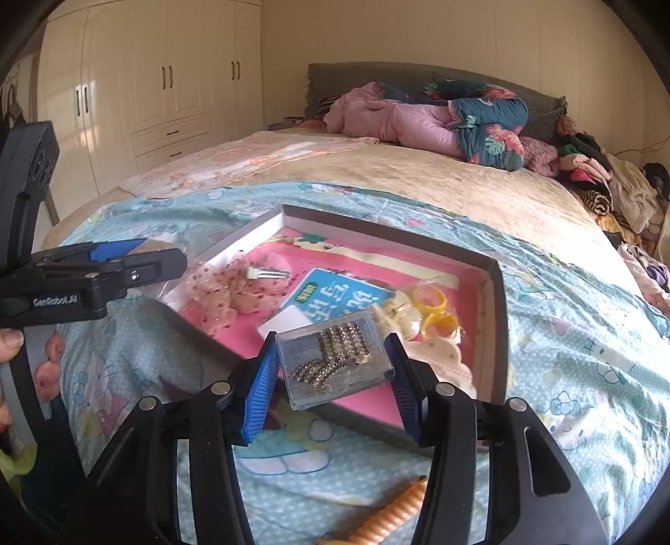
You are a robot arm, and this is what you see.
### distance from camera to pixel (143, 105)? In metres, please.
Roughly 1.290 metres from the viewpoint.

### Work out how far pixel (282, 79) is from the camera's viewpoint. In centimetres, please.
Around 210.9 centimetres.

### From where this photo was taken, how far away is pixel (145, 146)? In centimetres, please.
Approximately 149.6 centimetres.

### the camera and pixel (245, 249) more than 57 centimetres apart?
No.

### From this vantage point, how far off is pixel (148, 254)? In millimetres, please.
Around 116 millimetres.

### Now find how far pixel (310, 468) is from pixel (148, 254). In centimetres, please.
Close to 16.3 centimetres.

